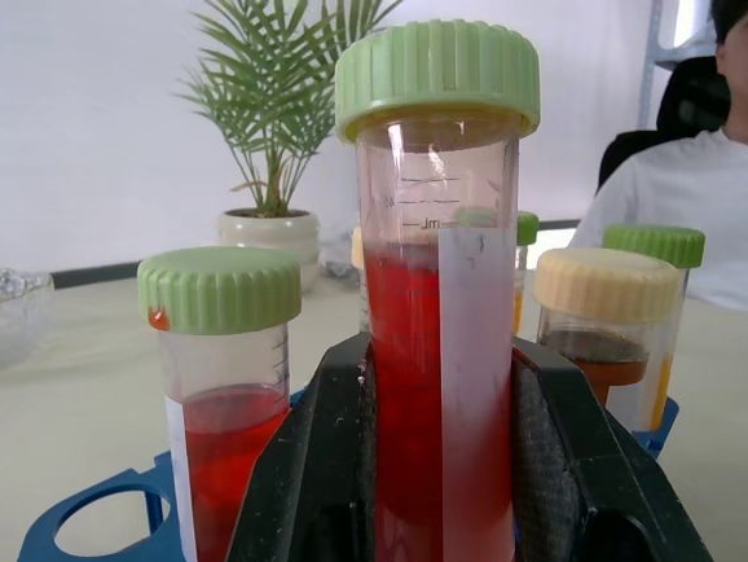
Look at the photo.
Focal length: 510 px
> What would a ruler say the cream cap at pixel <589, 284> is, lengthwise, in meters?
Around 0.039 m, longest side.
